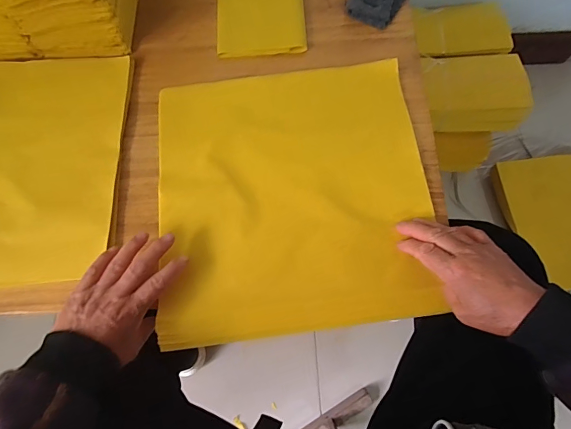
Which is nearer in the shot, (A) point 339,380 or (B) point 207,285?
(B) point 207,285

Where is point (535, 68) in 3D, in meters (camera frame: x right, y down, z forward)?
(0.797, -0.464, 1.136)

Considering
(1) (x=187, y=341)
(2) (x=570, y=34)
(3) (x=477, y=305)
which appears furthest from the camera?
(2) (x=570, y=34)

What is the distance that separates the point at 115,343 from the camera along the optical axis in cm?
35.9

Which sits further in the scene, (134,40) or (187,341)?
(134,40)

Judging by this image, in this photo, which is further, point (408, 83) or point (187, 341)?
point (408, 83)

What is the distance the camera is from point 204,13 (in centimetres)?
52.6

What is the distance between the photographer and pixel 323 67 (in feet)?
1.56

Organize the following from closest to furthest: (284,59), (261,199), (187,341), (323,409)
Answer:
(187,341) < (261,199) < (284,59) < (323,409)

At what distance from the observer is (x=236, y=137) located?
457 millimetres

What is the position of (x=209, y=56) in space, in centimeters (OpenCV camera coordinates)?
(-10.4, -21.8, 50.4)

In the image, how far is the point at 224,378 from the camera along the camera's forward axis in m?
0.80

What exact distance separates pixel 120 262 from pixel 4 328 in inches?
28.45

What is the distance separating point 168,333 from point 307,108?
305 mm

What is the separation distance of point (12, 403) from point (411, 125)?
0.48 metres

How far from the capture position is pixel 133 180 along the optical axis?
456 mm

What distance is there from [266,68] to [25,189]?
0.33m

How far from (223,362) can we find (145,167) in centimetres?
51.2

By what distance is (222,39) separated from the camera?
0.51 meters

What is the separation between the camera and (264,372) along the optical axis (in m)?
0.81

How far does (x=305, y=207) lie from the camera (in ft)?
1.42

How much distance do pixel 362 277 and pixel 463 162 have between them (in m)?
0.57

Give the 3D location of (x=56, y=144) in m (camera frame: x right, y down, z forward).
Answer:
(-0.285, -0.088, 0.465)
